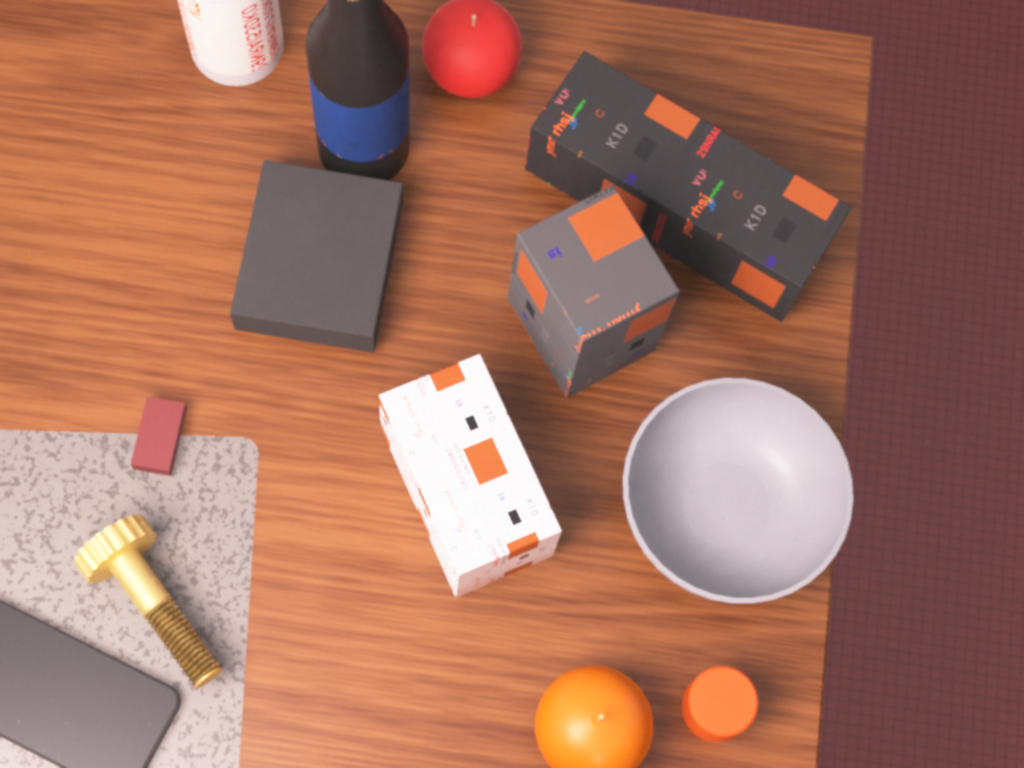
Q: How far does pixel (x=838, y=739) lie from the point of view of this shot?
A: 1755 mm
Q: Guess how far the box at (x=317, y=256) is from the lens.
A: 1101 mm
Q: If I'm looking through this camera, how far away is the cylinder at (x=720, y=704)?
A: 1031 mm
Q: Give me the range from the camera to the bowl at (x=737, y=491).
A: 1100 mm
